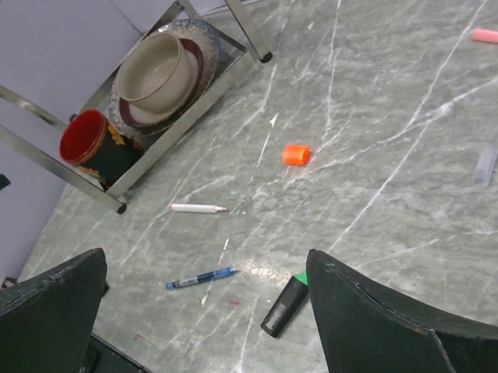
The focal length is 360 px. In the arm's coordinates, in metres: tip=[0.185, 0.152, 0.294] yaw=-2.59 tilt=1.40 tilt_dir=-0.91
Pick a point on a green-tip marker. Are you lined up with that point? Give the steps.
Green-tip marker: pixel (294, 292)
Going straight down, the gripper lands at: (367, 345)
Gap right in the picture ≈ -0.066 m
Gap up in the picture ≈ 0.063 m
Picture right, in the arm's axes = (cos(yaw), sin(yaw)) = (cos(-2.59), sin(-2.59)) = (-0.852, -0.524)
Picture up, in the arm's axes = (-sin(yaw), cos(yaw)) = (0.524, -0.852)
Move = gap right * picture right + gap up * picture up = -0.066 * (-0.852, -0.524) + 0.063 * (0.524, -0.852) = (0.089, -0.019) m
Target = tip + move = (0.185, 0.152) + (0.089, -0.019) = (0.274, 0.133) m
Length of the move = sqrt(0.089^2 + (-0.019)^2) = 0.091 m
Lined up (within 0.02 m)? 0.091 >= 0.02, so no
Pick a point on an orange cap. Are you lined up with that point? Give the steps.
Orange cap: pixel (294, 155)
Going straight down, the gripper lands at: (367, 345)
Gap right in the picture ≈ -0.045 m
Gap up in the picture ≈ 0.255 m
Picture right, in the arm's axes = (cos(yaw), sin(yaw)) = (cos(-2.59), sin(-2.59)) = (-0.852, -0.524)
Picture up, in the arm's axes = (-sin(yaw), cos(yaw)) = (0.524, -0.852)
Move = gap right * picture right + gap up * picture up = -0.045 * (-0.852, -0.524) + 0.255 * (0.524, -0.852) = (0.172, -0.194) m
Target = tip + move = (0.185, 0.152) + (0.172, -0.194) = (0.357, -0.042) m
Length of the move = sqrt(0.172^2 + (-0.194)^2) = 0.259 m
Lined up (within 0.02 m)? 0.259 >= 0.02, so no
